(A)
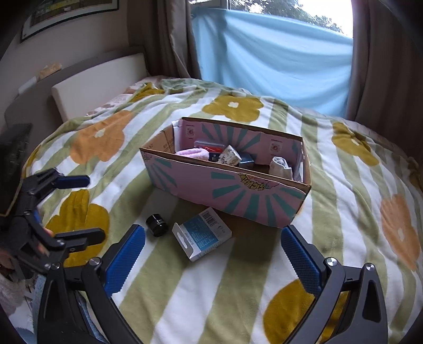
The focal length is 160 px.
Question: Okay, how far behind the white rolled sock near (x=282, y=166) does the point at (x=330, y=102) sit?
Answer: Approximately 46.1 cm.

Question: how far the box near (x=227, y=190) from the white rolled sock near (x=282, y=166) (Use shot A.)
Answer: Approximately 12.7 cm.

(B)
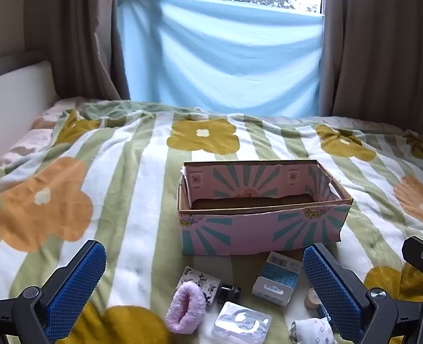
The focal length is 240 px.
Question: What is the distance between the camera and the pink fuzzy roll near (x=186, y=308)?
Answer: Approximately 28.6 cm.

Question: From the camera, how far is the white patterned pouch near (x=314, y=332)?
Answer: Approximately 25.3 cm.

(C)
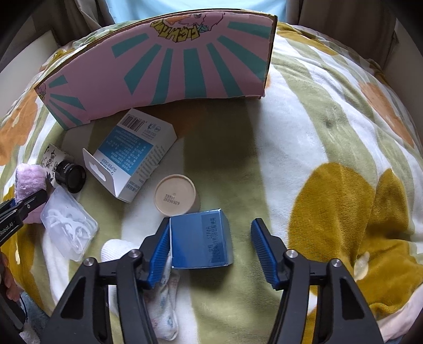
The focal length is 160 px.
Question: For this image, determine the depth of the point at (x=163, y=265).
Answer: Approximately 8.6 cm.

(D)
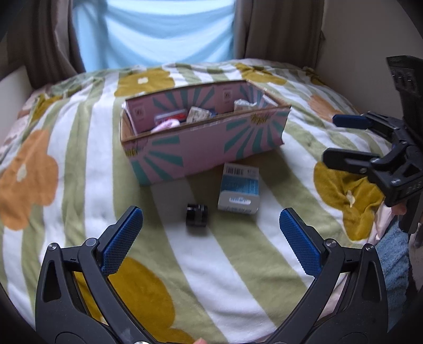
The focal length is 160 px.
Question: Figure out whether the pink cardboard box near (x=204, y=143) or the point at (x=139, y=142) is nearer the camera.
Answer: The point at (x=139, y=142).

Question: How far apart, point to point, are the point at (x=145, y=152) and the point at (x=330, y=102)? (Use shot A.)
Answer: Approximately 112.3 cm.

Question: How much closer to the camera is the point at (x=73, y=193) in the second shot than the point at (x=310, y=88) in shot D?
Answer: 18.2 cm.

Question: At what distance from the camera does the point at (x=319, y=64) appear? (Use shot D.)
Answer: Approximately 94.9 cm.

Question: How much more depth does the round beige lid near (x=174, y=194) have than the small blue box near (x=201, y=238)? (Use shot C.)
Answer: Approximately 2.5 cm.

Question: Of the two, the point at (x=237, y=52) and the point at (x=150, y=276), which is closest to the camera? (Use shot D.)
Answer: The point at (x=150, y=276).

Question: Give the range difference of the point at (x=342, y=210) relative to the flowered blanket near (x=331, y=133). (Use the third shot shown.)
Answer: Approximately -3.1 cm.

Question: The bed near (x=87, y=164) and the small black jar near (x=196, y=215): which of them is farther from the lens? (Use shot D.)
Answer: The bed.

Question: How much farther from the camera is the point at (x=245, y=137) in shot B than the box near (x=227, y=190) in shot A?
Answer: 55.8 cm.

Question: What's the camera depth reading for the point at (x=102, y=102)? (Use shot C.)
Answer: Approximately 14.8 cm.

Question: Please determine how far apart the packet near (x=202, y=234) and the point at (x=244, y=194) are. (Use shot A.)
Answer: Approximately 9.9 cm.

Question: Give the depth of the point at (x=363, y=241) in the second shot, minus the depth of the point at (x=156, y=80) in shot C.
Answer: 27.3 cm.

